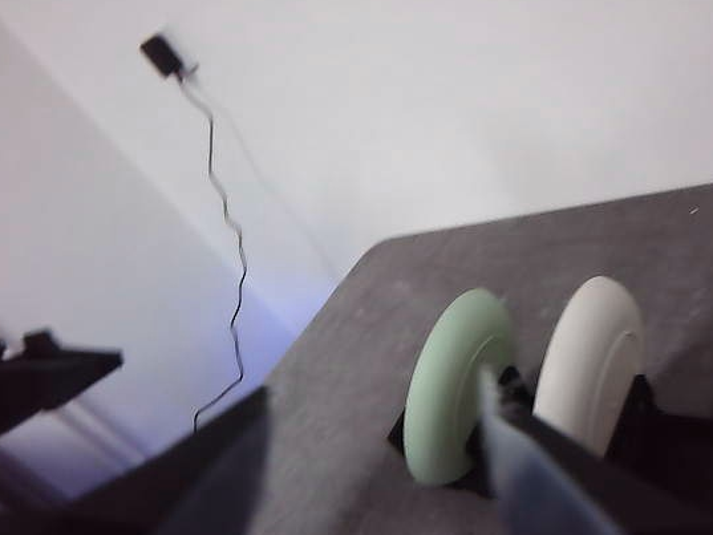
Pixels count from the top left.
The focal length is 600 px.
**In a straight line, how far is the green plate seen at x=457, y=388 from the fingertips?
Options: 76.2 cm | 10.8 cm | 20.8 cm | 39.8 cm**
39.8 cm

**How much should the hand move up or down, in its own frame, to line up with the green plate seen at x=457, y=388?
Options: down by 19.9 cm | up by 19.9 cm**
down by 19.9 cm

